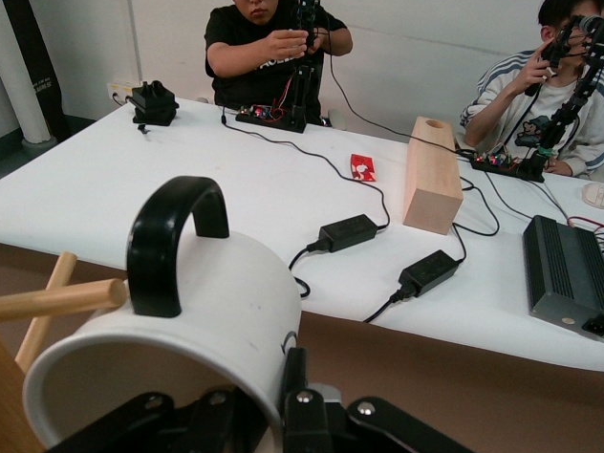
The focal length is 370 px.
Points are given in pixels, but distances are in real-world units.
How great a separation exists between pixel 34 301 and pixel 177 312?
6.3 cm

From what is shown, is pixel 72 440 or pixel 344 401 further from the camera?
pixel 344 401

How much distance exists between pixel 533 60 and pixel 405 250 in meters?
0.911

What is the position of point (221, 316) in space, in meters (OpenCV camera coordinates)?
(-0.026, 0.030, 0.121)

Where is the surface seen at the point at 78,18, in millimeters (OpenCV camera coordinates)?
(-1067, -994, 1776)

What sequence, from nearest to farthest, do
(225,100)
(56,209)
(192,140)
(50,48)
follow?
(56,209)
(192,140)
(225,100)
(50,48)

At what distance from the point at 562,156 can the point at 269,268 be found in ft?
5.917

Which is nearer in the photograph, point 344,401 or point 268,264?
point 268,264

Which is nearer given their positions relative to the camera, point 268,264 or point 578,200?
point 268,264

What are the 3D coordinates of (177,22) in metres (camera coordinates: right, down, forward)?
(-0.585, -0.956, 1.737)

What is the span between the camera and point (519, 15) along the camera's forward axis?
163.9cm

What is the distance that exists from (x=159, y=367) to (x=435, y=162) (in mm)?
767

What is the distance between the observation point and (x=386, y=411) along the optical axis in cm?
10.8

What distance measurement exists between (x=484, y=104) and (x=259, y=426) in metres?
1.568

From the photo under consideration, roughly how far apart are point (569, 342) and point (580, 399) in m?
0.107

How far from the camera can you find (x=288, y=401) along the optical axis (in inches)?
4.48

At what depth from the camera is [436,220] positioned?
0.741 metres

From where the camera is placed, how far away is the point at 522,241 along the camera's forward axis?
30.64 inches

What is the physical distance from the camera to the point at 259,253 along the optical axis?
164mm

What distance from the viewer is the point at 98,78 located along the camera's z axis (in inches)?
76.36

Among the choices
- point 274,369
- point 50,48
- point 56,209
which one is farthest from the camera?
point 50,48

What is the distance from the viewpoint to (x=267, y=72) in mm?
1179

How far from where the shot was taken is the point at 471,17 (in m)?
1.665
